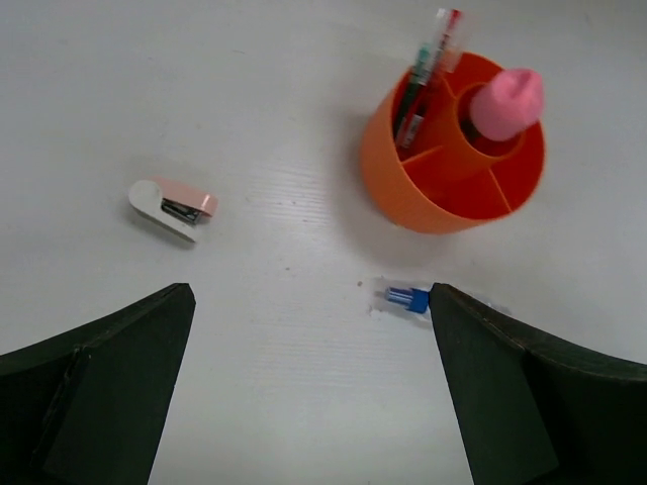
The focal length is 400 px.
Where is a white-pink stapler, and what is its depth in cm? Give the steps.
Location: (174, 204)
Endpoints: (133, 184), (200, 217)
Span in the image = sqrt((200 - 133)**2 + (217 - 184)**2) = 75 px
Physical span ~ 5.7 cm
Depth = focal length * physical span / span in the image = 400 * 5.7 / 75 = 30.4 cm
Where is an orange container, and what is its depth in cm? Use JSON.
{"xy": [450, 186], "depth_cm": 35.3}
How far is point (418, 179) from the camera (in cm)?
36.1
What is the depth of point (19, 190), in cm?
31.3
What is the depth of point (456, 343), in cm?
12.2
